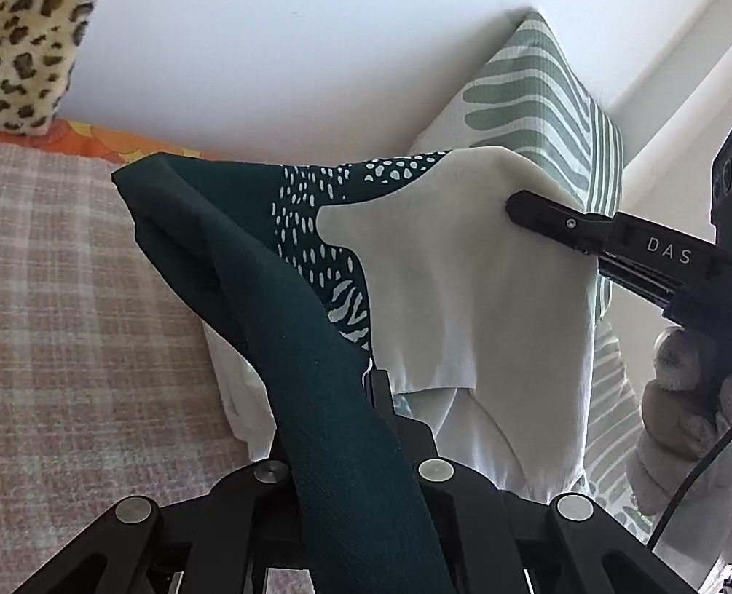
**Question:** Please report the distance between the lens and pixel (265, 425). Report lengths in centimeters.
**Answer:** 24.5 cm

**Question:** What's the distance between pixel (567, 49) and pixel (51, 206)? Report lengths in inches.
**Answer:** 33.8 in

